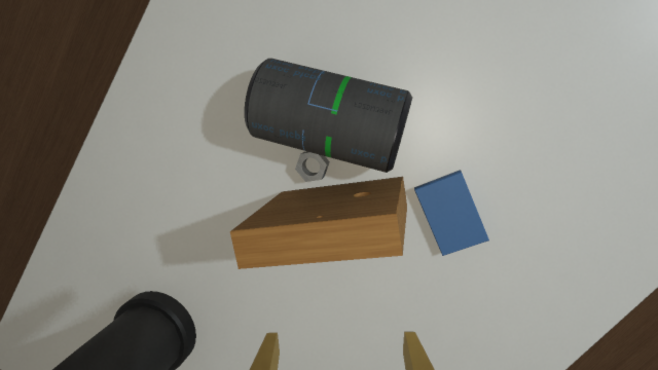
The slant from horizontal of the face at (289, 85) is 31°.
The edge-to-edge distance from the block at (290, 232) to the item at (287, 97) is 1.2 cm.
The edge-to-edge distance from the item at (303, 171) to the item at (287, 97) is 0.8 cm.
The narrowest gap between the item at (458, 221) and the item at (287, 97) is 3.2 cm.
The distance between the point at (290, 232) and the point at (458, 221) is 15.9 cm.
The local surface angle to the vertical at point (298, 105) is 81°.
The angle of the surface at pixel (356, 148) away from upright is 61°.
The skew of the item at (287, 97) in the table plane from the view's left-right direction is 13°.
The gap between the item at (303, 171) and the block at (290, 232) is 0.9 cm.
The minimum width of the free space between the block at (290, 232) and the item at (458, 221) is 0.8 cm.
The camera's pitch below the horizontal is 72°.
